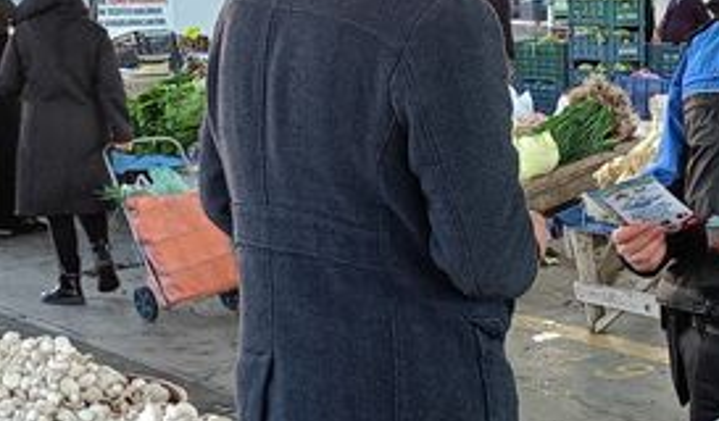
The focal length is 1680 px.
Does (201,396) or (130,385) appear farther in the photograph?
(201,396)

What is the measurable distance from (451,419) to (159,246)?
623 cm

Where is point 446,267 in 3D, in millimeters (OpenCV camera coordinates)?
(130, 85, 2519)

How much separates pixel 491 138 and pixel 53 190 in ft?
23.1

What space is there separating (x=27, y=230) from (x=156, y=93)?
136 cm

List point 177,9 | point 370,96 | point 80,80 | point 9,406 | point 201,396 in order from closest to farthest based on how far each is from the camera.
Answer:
point 370,96 → point 9,406 → point 201,396 → point 80,80 → point 177,9

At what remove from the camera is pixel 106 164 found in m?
9.47

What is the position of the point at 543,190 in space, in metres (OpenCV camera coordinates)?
(1.04, -0.11, 9.46)

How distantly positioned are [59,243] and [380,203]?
730 centimetres

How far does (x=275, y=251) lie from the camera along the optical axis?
265 cm

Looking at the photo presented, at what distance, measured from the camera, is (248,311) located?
2725 millimetres

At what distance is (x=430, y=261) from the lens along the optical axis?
8.48 ft

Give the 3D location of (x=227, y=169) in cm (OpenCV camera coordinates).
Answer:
(-21, -7, 277)

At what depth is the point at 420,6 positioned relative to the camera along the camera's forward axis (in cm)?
251

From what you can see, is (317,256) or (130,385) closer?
(317,256)

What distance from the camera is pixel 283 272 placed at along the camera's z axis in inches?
104

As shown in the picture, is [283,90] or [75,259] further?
[75,259]

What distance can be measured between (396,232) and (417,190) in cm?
7

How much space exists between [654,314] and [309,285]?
216 inches

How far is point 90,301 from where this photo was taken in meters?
9.80

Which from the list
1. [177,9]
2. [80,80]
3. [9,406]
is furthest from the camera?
[177,9]

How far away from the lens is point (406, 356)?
2.59 meters

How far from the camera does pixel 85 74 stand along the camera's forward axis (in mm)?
9353
